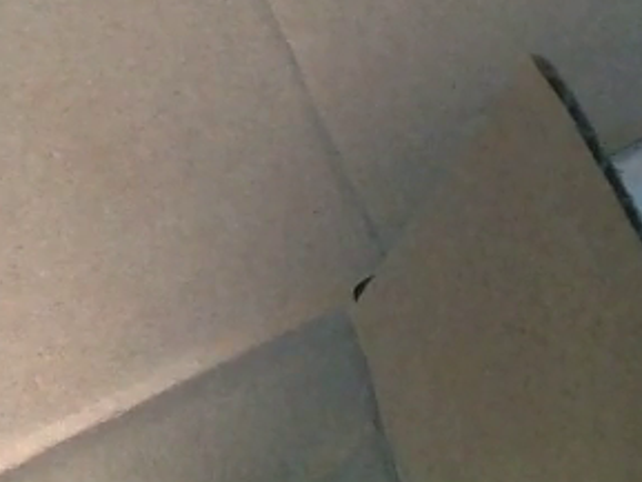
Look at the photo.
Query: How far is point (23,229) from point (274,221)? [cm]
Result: Measured point to point, point (23,229) and point (274,221) are 4.4cm apart.
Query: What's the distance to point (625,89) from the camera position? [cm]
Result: The distance from the camera to point (625,89) is 10.3cm.
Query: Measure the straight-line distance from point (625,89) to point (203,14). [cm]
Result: The distance separating point (625,89) and point (203,14) is roughly 6.0cm.
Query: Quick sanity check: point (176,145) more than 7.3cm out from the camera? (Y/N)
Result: Y
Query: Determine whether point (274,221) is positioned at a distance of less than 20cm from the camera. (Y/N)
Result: Y
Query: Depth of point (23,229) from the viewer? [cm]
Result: Point (23,229) lies at roughly 13.8cm from the camera.
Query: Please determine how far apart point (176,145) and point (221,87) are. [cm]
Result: In the real scene, point (176,145) and point (221,87) are separated by 1.1cm, point to point.
